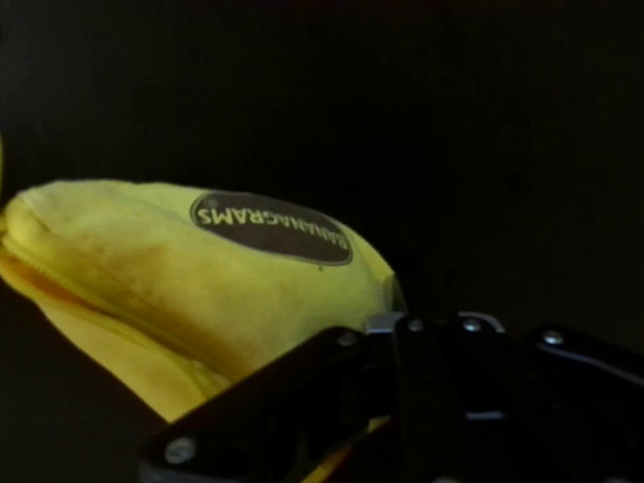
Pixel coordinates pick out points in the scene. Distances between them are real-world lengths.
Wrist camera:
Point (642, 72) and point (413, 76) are 7.0 centimeters apart.
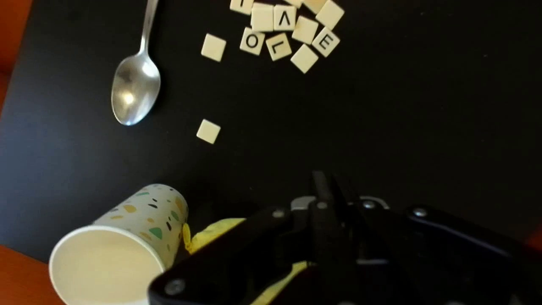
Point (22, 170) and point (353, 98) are 35.4 centimeters apart.
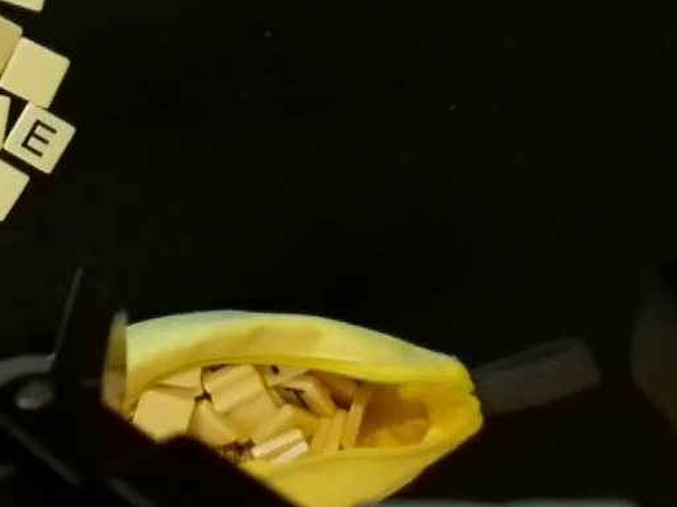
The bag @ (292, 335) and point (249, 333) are 1.3 centimeters apart.
